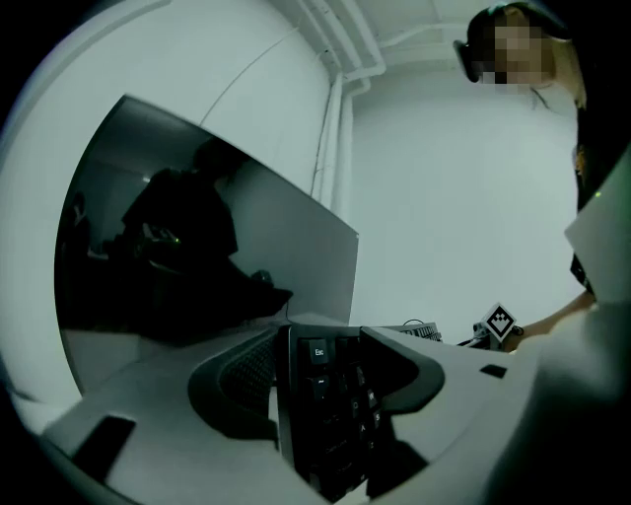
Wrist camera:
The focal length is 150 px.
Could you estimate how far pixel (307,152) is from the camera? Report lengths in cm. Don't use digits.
Sixty-six centimetres
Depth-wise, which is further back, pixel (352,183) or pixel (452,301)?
Pixel (352,183)
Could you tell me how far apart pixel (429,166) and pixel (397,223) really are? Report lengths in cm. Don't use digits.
Forty-six centimetres
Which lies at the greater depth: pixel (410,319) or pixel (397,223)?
Pixel (397,223)
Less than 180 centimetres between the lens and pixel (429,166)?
Yep
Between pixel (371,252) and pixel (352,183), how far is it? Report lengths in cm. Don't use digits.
Fifty-three centimetres
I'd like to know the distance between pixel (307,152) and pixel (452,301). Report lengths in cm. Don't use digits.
One hundred ten centimetres
